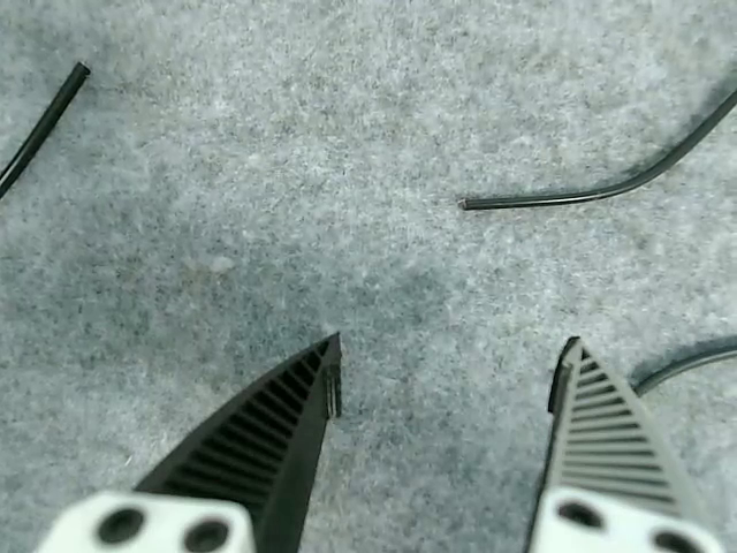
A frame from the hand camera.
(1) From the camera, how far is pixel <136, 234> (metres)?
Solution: 0.173 m
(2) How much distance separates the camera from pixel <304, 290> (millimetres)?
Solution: 168 mm
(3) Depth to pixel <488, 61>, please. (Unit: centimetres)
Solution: 17.5 cm
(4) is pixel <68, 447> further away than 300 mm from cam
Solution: No
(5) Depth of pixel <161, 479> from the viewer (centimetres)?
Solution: 8.3 cm
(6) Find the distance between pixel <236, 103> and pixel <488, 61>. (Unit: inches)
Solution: 3.4 in
